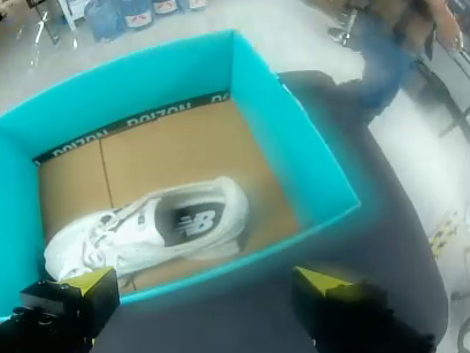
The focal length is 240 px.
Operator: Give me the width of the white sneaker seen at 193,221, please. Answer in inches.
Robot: Probably around 2.8 inches.
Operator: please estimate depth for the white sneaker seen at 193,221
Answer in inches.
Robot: It's about 11.6 inches away.
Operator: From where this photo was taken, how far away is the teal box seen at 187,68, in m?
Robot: 0.337 meters.
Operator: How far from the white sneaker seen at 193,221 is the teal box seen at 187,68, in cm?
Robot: My estimate is 22.4 centimeters.
